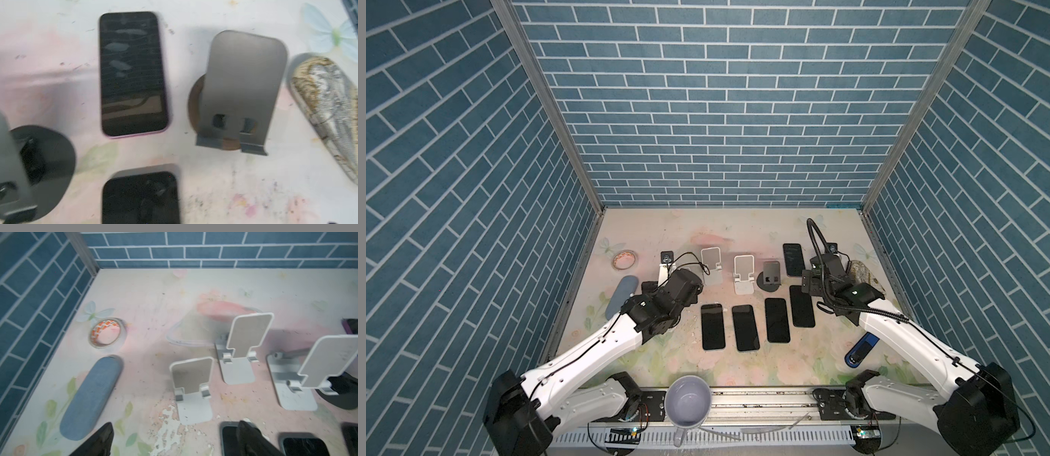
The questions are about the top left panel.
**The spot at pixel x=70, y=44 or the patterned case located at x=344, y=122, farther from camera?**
The spot at pixel x=70, y=44, I'd say.

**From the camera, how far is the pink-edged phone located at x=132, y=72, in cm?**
About 27.2 centimetres from the camera.

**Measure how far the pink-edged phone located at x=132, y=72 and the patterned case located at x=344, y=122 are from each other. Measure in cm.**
Best guess: 24.5 centimetres.

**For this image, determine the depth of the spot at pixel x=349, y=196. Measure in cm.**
About 24.3 centimetres from the camera.

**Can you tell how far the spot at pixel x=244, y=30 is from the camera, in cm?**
The camera is 31.0 centimetres from the spot at pixel x=244, y=30.

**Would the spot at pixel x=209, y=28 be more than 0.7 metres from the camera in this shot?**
No.

